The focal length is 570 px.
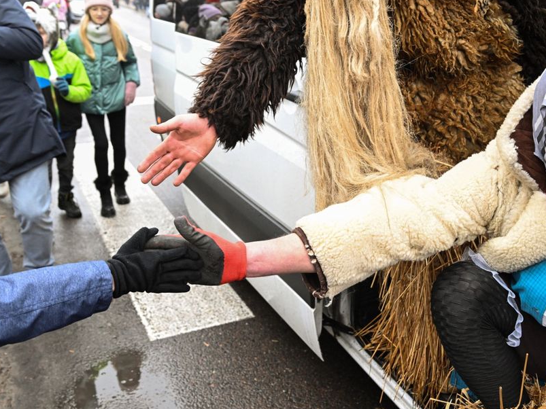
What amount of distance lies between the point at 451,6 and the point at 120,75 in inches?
132

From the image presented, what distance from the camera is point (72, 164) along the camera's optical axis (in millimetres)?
4516

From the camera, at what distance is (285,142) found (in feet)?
7.55

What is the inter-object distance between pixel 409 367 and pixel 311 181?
0.71 meters

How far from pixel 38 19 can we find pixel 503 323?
395 cm

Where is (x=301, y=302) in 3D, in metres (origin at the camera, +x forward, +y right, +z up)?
(2.21, 0.11, -0.37)

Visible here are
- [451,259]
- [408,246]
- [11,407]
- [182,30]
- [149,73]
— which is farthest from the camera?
[149,73]

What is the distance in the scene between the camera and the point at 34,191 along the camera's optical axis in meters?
2.96

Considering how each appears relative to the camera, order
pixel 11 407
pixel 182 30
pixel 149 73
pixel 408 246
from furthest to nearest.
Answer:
pixel 149 73 → pixel 182 30 → pixel 11 407 → pixel 408 246

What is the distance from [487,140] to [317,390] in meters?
1.38

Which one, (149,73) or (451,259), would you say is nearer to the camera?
(451,259)

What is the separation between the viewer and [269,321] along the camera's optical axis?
317cm

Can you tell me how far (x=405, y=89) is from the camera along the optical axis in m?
1.77

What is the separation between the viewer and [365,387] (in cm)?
259

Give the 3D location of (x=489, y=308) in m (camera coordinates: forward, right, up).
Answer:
(1.56, 0.59, -0.28)

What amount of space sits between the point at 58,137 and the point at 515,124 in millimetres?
2328

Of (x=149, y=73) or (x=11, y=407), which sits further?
(x=149, y=73)

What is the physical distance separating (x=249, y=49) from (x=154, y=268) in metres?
0.70

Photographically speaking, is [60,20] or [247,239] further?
[60,20]

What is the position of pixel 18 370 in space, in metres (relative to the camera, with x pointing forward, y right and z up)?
(2.87, -1.23, -0.80)

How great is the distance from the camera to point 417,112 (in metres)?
1.78

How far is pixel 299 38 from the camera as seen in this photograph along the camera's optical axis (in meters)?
1.76

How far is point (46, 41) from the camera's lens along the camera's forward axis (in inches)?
167
